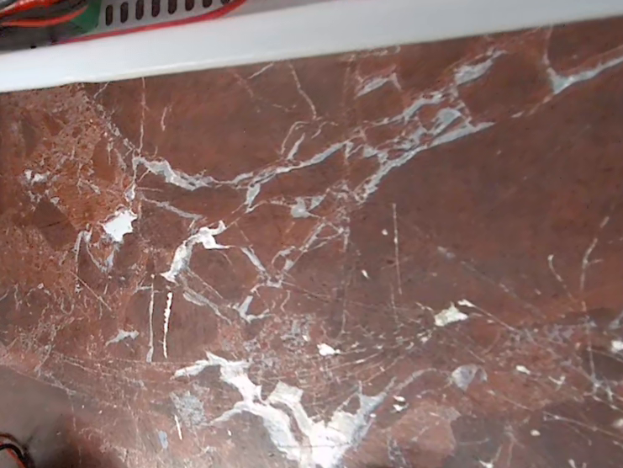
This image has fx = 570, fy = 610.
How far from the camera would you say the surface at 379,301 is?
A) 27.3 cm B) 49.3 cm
A
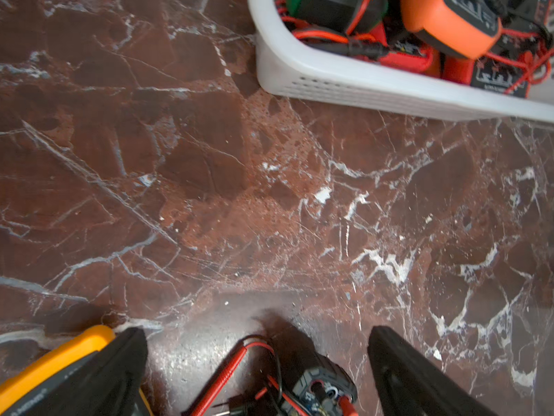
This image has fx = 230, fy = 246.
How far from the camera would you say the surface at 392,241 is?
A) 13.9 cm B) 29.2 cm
B
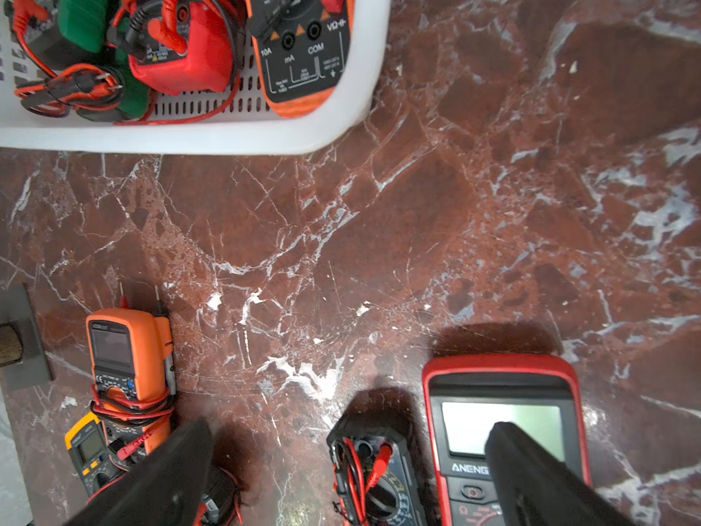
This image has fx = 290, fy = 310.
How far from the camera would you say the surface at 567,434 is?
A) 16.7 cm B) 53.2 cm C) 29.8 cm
A
